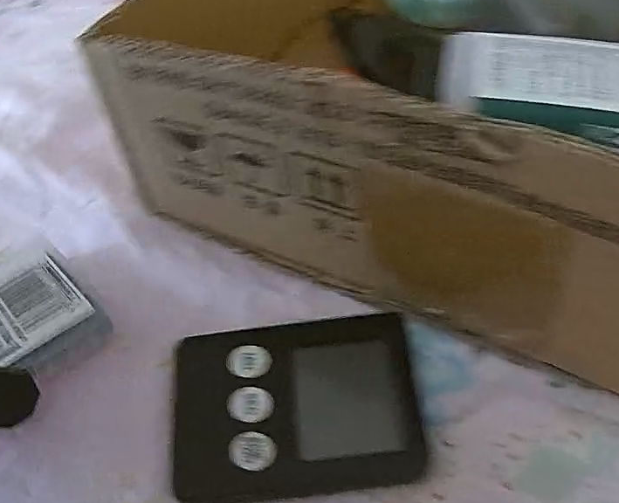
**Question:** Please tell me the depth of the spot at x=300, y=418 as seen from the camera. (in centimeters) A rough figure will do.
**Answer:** 17cm

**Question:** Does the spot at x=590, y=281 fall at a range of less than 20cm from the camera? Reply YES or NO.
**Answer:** YES

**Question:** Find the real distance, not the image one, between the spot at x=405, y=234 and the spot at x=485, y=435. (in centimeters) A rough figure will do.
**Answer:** 6cm

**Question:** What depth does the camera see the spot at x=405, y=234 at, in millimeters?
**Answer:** 167mm

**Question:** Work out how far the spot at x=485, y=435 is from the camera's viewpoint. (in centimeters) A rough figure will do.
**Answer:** 17cm

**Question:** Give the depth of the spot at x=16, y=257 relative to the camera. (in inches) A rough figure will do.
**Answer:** 8in

